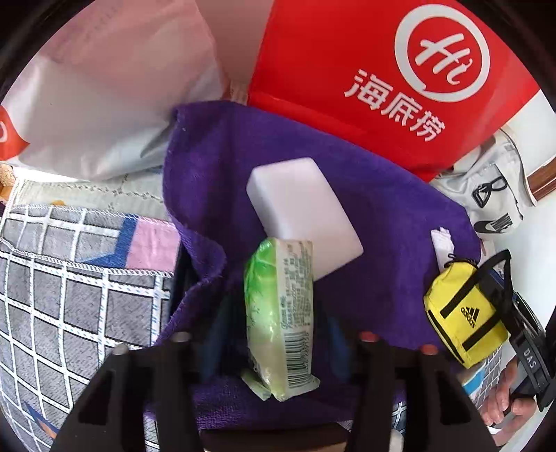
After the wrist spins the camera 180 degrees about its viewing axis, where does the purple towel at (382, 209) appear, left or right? Left.
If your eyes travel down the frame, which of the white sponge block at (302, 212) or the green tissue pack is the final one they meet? The green tissue pack.
